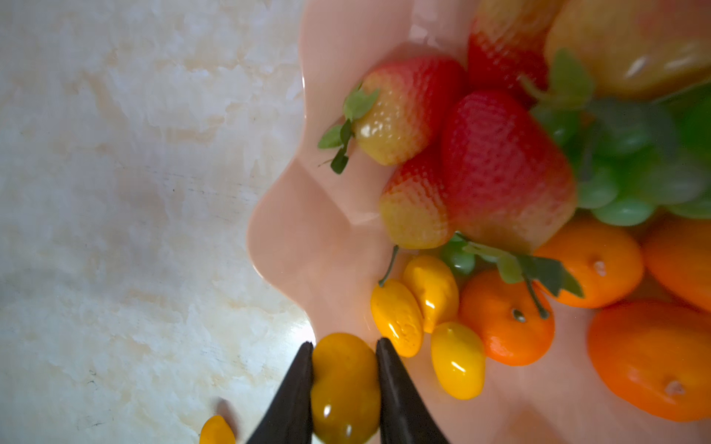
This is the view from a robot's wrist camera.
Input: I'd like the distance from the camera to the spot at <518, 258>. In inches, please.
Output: 3.4 inches.
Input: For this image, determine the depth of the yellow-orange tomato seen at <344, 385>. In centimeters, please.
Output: 7.5 centimeters.
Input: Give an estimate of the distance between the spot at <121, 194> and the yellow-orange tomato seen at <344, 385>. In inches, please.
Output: 10.5 inches.
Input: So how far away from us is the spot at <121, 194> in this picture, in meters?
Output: 0.229 meters.
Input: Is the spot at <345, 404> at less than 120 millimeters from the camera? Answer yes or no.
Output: Yes.
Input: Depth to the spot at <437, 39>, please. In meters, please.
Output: 0.114 meters.
